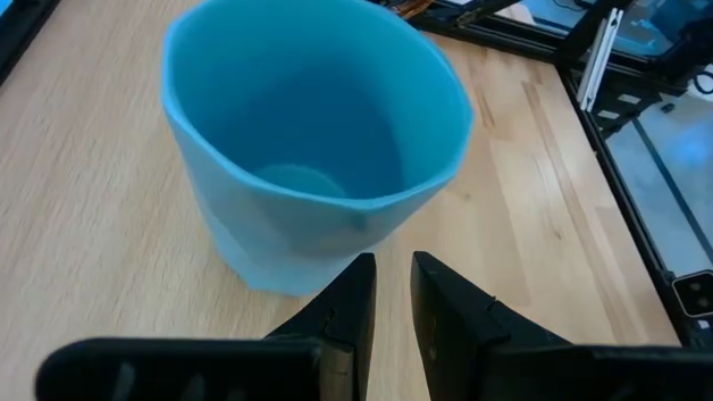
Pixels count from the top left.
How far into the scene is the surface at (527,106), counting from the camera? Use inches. I'd say 22.0 in.
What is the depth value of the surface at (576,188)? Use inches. It's about 19.4 in away.
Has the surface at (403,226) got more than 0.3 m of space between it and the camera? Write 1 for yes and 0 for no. 1
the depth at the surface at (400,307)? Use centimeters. 33.5 cm, roughly.
